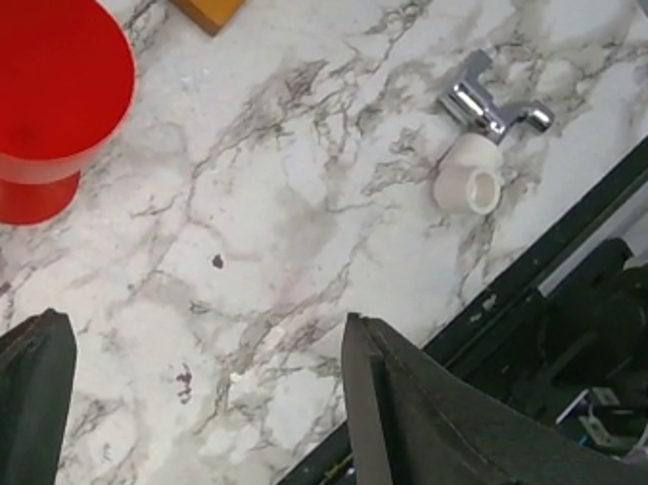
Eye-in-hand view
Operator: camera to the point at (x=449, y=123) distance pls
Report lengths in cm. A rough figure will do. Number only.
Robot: 59
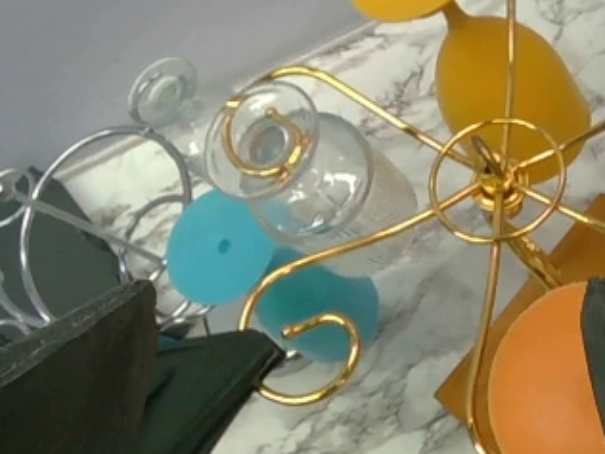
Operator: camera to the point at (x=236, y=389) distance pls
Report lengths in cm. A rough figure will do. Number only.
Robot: 28
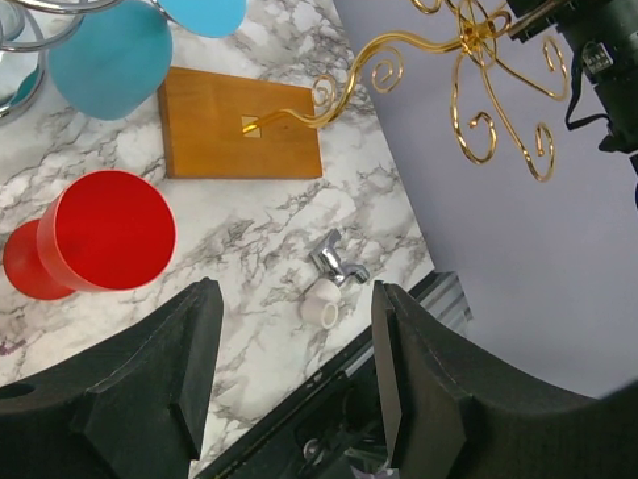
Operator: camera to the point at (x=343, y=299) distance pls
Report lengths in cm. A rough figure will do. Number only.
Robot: 71
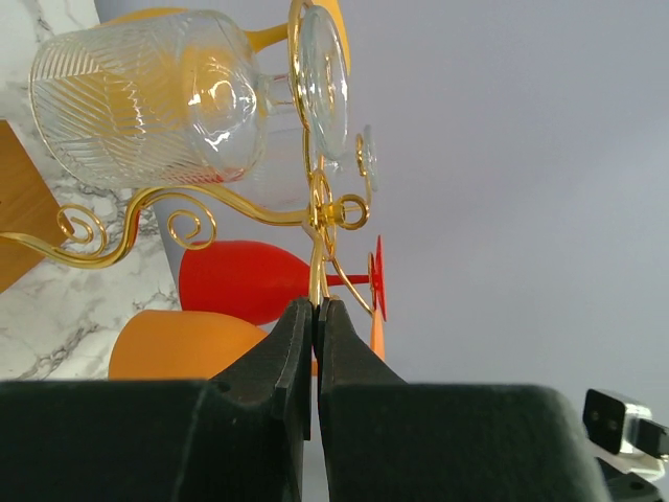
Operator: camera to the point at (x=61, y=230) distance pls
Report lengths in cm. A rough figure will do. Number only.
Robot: 41
